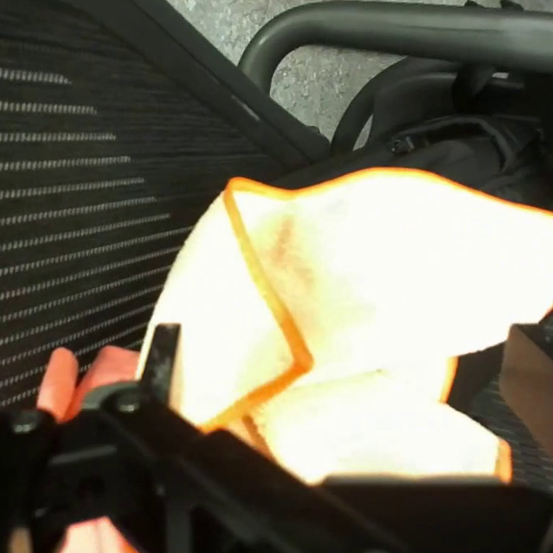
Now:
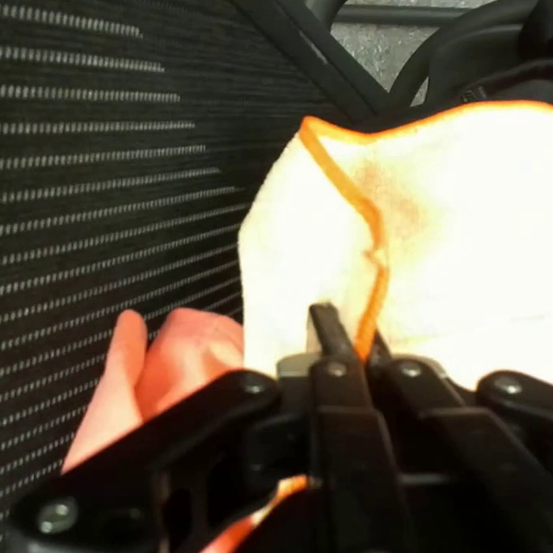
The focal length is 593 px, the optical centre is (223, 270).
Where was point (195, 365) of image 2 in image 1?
hidden
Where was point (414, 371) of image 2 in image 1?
moved
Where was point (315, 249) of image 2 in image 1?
[227, 303]
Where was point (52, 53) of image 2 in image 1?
out of view
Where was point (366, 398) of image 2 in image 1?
on the gripper
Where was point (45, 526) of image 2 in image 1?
on the gripper
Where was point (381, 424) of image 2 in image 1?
on the gripper
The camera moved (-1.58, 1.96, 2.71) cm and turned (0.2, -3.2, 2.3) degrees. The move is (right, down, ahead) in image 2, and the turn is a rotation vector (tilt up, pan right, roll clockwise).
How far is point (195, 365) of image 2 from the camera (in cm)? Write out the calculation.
Same point in image 1: hidden, so can't triangulate
Estimated depth: about 20.4 cm
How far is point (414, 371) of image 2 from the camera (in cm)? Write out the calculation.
Same point in image 1: it moved, so can't triangulate
Estimated depth: about 12.6 cm
